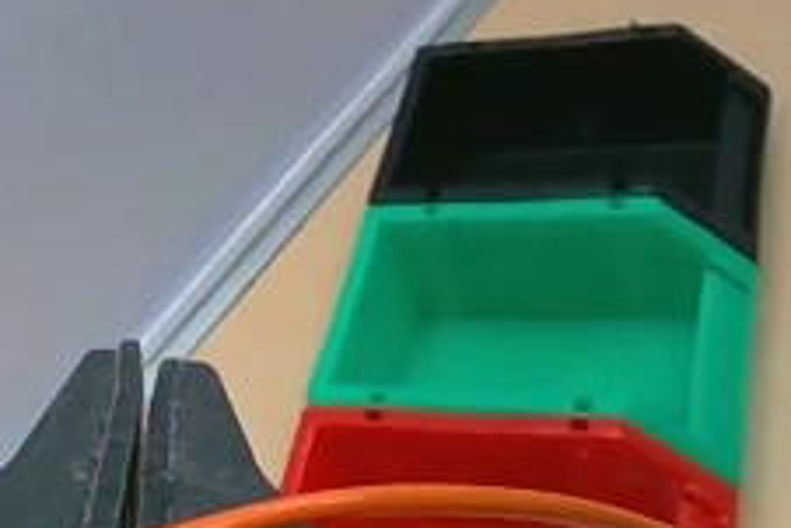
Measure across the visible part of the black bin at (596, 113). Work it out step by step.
Physical size ≈ 18.0 cm
Opposite edges: (403, 96), (760, 146)
Size in pixels = √((760 - 403)² + (146 - 96)²) = 360 px
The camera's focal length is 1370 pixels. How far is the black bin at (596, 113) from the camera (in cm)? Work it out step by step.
Distance from the camera = focal length × physical size / size in pixels = 1370 × 18.0 / 360 = 68.5 cm
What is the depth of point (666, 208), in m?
0.618
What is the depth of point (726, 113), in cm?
68.3
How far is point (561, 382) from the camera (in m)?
0.660
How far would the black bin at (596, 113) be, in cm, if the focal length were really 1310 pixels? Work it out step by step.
Distance from the camera = focal length × physical size / size in pixels = 1310 × 18.0 / 360 = 65.5 cm
